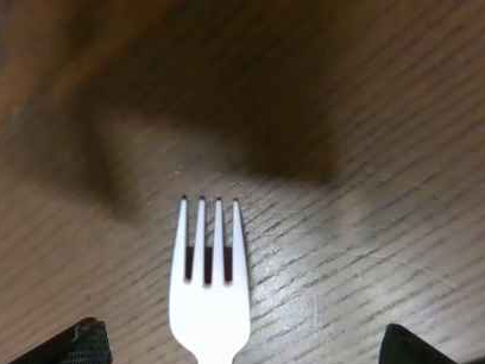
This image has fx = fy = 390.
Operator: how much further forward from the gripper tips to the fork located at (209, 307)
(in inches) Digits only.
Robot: 1.0
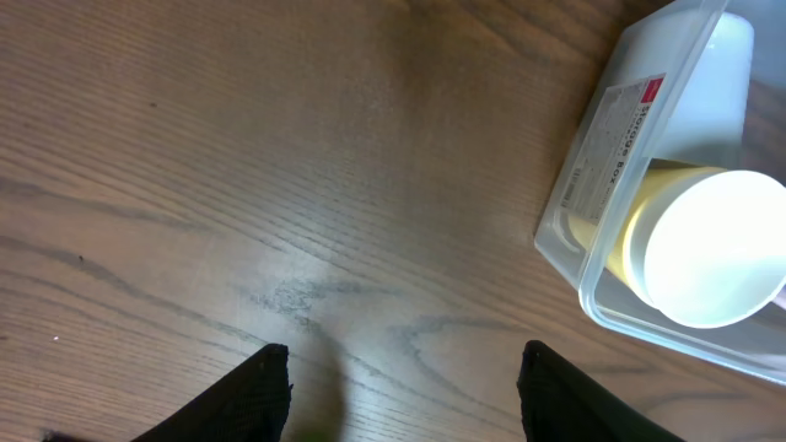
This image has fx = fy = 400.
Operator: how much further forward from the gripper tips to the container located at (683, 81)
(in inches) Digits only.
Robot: 4.6
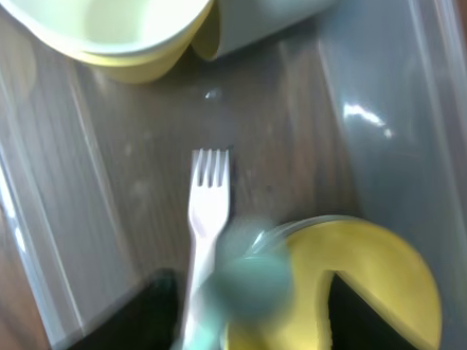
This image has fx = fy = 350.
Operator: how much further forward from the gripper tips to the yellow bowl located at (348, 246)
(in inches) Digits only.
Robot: 3.1
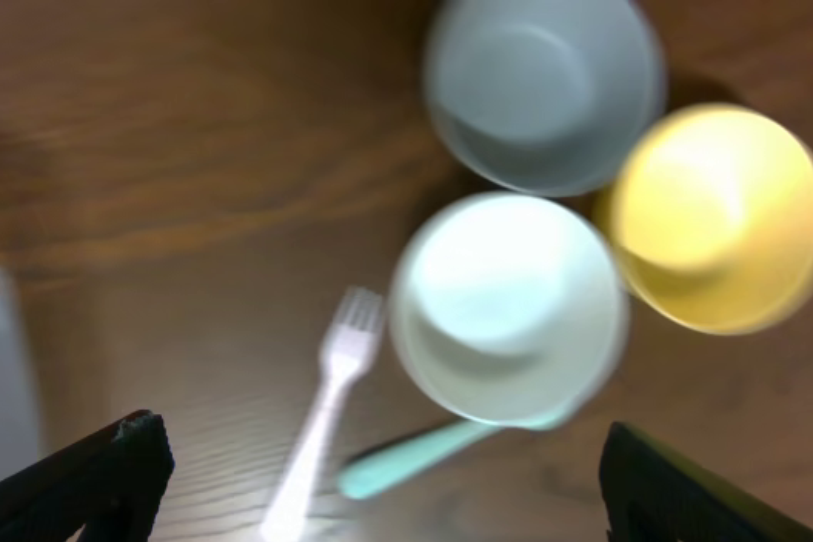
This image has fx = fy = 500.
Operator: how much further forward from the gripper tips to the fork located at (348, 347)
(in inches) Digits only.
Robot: 6.8
